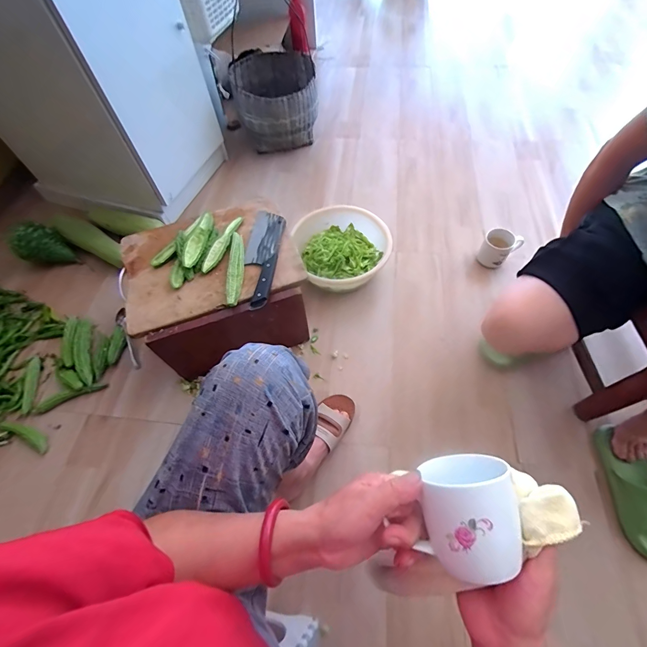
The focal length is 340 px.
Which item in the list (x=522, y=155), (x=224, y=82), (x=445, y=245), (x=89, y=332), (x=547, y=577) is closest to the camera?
(x=547, y=577)

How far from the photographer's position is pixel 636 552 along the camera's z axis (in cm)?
64.7

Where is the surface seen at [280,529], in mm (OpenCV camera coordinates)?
(-41, 195, 323)

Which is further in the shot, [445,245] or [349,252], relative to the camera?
[445,245]

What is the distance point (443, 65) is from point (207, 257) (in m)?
1.570

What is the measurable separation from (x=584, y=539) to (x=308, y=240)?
3.113ft

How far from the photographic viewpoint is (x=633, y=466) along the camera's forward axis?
71.0 cm

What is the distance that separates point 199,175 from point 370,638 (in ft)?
4.452

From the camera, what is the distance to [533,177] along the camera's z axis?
118.8cm

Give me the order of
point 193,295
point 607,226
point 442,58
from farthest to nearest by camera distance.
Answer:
point 442,58 → point 193,295 → point 607,226

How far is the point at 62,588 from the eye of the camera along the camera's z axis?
0.209m

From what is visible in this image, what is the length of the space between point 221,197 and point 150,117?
310 mm

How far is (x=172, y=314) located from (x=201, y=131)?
85.2cm

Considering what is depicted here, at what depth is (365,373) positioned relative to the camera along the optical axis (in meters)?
0.903

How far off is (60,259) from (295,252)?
2.725ft

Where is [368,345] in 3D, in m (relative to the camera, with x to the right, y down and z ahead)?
(0.124, 0.060, 0.945)

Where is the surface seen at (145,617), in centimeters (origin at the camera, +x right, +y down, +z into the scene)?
(-12.2, 20.1, 23.4)

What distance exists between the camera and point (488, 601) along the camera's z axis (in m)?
0.297

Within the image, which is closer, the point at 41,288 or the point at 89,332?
the point at 89,332

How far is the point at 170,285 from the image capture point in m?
0.742

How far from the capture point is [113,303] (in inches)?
43.46

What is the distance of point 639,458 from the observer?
0.722 m

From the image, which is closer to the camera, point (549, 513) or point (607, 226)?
point (549, 513)
